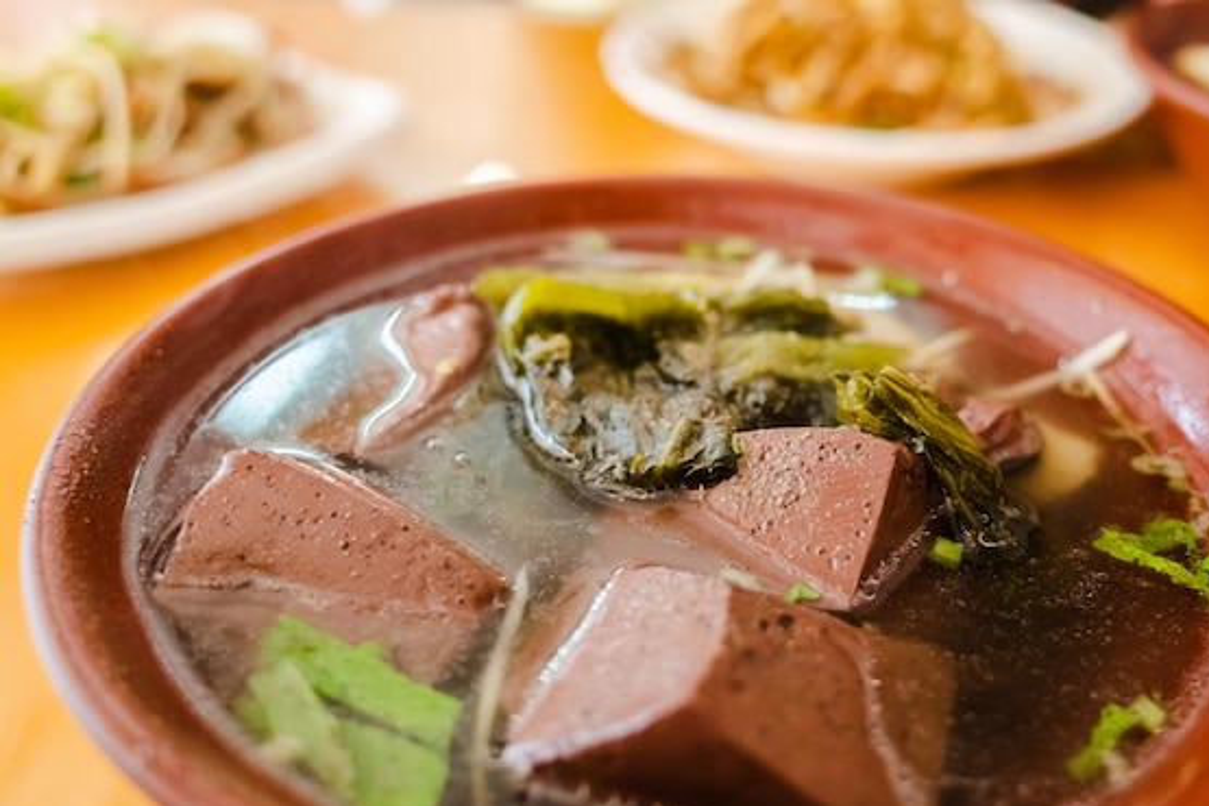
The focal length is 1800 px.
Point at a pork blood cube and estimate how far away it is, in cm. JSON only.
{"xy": [743, 713], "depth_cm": 18.6}
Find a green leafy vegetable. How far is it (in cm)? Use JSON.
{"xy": [663, 369], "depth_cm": 26.2}
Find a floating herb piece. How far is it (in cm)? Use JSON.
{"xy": [351, 724], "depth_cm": 19.9}
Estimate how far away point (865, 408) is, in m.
0.23
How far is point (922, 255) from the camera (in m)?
0.29
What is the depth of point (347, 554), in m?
0.22
